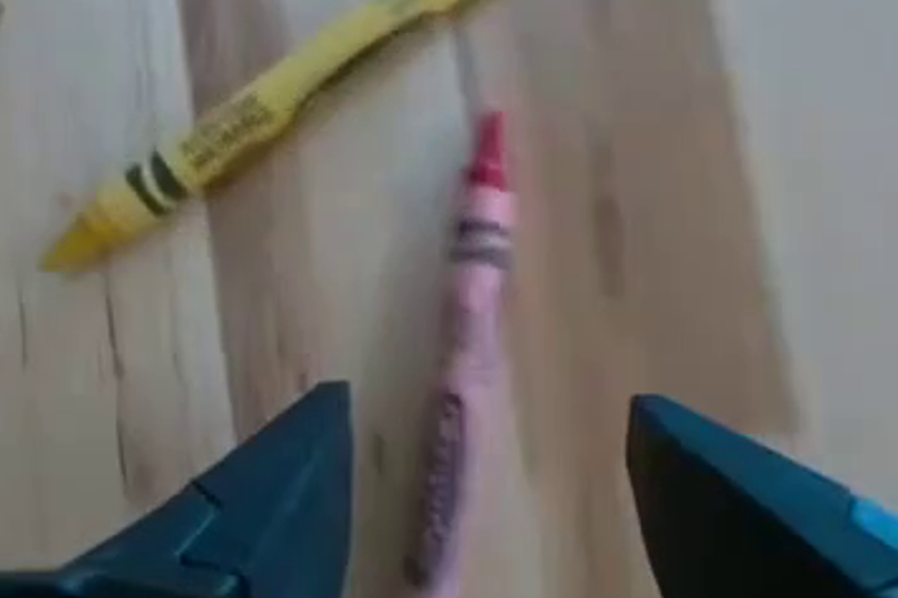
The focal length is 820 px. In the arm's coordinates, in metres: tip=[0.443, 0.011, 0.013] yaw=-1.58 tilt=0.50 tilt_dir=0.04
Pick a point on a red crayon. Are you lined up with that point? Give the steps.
Red crayon: at (455, 435)
Where the gripper would land: (504, 419)
Gap right in the image: about -0.008 m
Gap up in the image: about -0.002 m
Image right, in the arm's axes = (cos(yaw), sin(yaw)) = (cos(-1.58), sin(-1.58)) = (-0.009, -1.000)
Image up, in the arm's axes = (-sin(yaw), cos(yaw)) = (1.000, -0.009)
Move = gap right * image right + gap up * image up = -0.008 * (-0.009, -1.000) + (-0.002) * (1.000, -0.009) = (-0.002, 0.008) m
Goal = tip + move = (0.443, 0.011) + (-0.002, 0.008) = (0.441, 0.019) m
Length of the move = sqrt((-0.002)^2 + 0.008^2) = 0.008 m
Lined up (within 0.02 m)? 0.008 < 0.02, so yes
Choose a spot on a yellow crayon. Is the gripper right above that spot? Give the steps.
Yellow crayon: at (283, 92)
Where the gripper would land: (504, 419)
Gap right in the image: about -0.035 m
Gap up in the image: about 0.051 m
Image right, in the arm's axes = (cos(yaw), sin(yaw)) = (cos(-1.58), sin(-1.58)) = (-0.009, -1.000)
Image up, in the arm's axes = (-sin(yaw), cos(yaw)) = (1.000, -0.009)
Move = gap right * image right + gap up * image up = -0.035 * (-0.009, -1.000) + 0.051 * (1.000, -0.009) = (0.051, 0.035) m
Goal = tip + move = (0.443, 0.011) + (0.051, 0.035) = (0.494, 0.046) m
Length of the move = sqrt(0.051^2 + 0.035^2) = 0.062 m
Lined up (within 0.02 m)? 0.062 >= 0.02, so no
